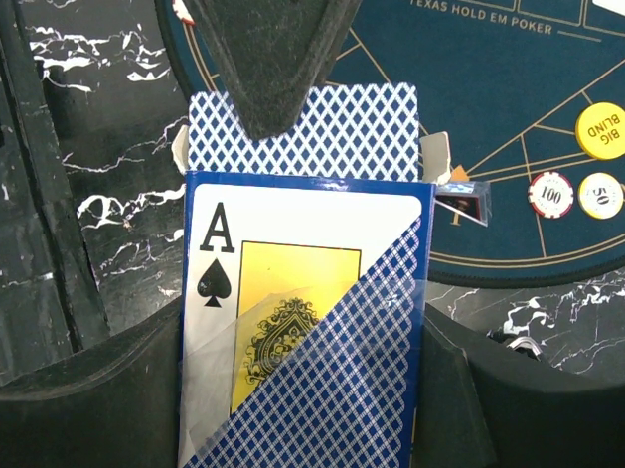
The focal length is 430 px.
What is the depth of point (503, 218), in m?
0.365
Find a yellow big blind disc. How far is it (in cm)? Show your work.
Location: (602, 126)
Edges: (604, 102), (604, 159)
Apparent span = 159 − 102 = 57 px
Actual span ≈ 5.1 cm
Depth = focal length × actual span ÷ apparent span = 430 × 5.1 ÷ 57 = 38.5 cm
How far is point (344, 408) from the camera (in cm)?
10.8
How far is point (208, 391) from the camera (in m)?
0.112
